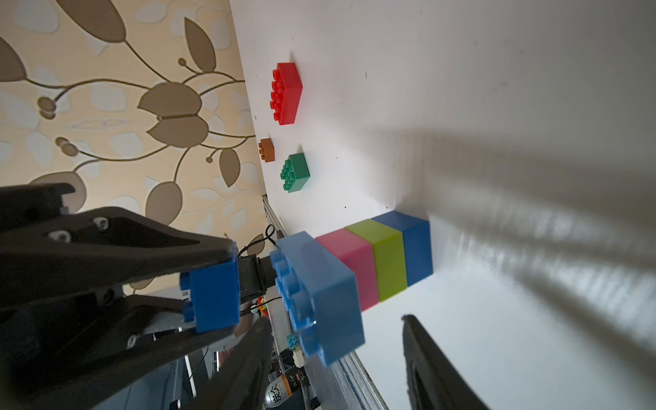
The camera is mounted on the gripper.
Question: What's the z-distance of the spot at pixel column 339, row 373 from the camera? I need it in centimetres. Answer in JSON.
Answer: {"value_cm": 33.2}

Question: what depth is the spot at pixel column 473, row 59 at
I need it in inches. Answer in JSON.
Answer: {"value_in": 3.2}

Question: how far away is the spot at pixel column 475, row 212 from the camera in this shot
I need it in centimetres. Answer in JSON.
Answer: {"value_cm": 9.6}

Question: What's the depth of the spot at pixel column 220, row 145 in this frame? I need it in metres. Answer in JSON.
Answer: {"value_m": 0.730}

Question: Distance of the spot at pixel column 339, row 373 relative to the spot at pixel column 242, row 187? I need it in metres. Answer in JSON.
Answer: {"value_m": 0.638}

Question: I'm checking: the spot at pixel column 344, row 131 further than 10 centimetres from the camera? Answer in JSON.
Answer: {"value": true}

